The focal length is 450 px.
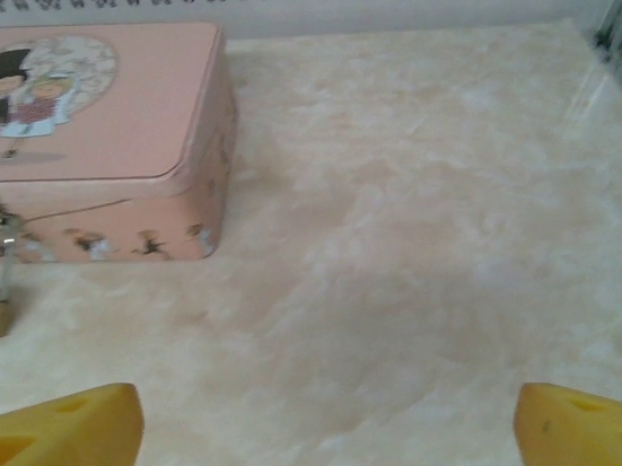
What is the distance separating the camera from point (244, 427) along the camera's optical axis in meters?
0.251

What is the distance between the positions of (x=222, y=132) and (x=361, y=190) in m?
0.118

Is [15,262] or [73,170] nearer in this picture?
[73,170]

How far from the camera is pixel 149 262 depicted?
0.324m

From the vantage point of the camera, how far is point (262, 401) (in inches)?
10.19

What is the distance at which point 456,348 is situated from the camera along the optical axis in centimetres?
27.1

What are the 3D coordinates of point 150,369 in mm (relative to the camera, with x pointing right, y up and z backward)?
(-99, -84, -275)

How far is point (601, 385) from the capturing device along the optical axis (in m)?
0.252

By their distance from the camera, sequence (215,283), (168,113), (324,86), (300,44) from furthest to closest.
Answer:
(300,44) → (324,86) → (215,283) → (168,113)

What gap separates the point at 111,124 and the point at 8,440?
247 millimetres

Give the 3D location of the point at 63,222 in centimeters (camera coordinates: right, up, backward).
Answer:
(-15.6, 0.6, -28.4)

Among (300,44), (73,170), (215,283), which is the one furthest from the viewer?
(300,44)

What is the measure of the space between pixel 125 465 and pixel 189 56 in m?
0.301

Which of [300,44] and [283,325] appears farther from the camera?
[300,44]

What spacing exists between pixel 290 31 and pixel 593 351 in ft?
1.437

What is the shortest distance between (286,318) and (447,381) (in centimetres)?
10.7

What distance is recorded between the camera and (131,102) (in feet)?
0.976

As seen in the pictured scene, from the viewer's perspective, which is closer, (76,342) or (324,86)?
(76,342)

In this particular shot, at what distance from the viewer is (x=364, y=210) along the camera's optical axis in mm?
342

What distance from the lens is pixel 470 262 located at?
0.308 meters

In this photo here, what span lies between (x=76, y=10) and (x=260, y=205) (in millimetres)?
339

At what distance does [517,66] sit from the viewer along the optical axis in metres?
0.447

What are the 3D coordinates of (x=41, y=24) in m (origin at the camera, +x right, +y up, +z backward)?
(-0.298, 0.231, -0.500)
